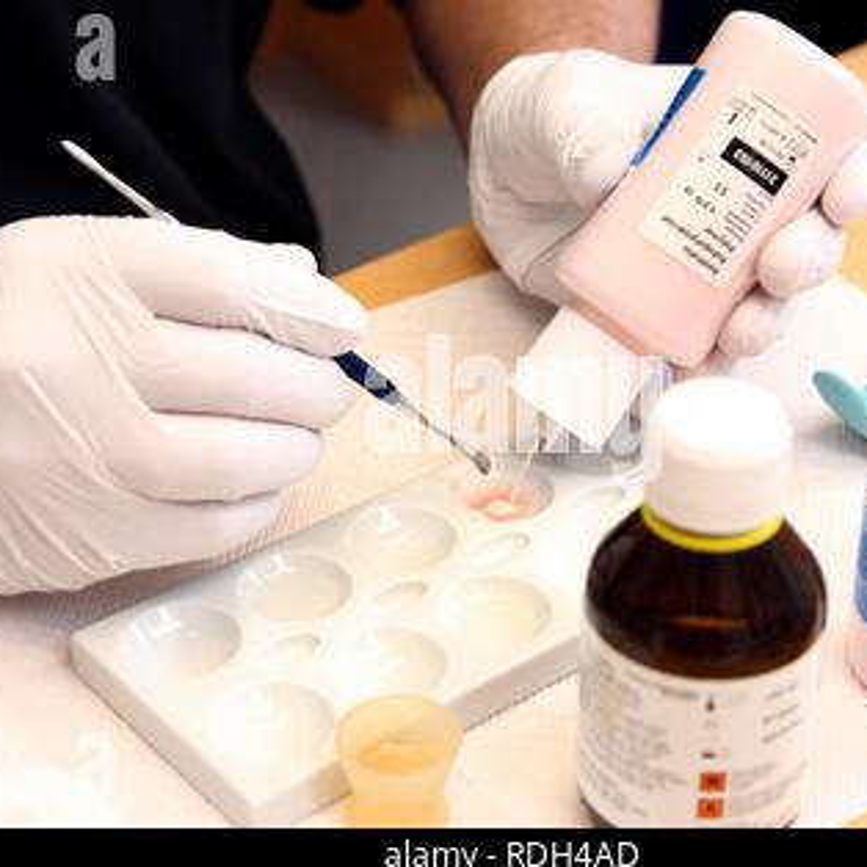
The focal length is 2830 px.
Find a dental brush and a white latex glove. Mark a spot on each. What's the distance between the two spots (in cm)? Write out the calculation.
Dental brush: at (343, 363), depth ≈ 79.0 cm
White latex glove: at (592, 150), depth ≈ 80.8 cm
Offset in the image plane ≈ 9.3 cm
Depth offset = 80.8 − 79.0 = 1.8 cm
Total distance = √(offset in the image plane² + depth offset²) = √(9.3² + 1.8²) = 9.5 cm
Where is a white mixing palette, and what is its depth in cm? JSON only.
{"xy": [354, 630], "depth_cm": 73.2}
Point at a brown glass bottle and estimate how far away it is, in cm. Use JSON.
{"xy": [702, 628], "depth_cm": 62.8}
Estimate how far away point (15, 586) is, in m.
0.750
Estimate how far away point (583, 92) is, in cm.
83.2
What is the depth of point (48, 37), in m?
0.934
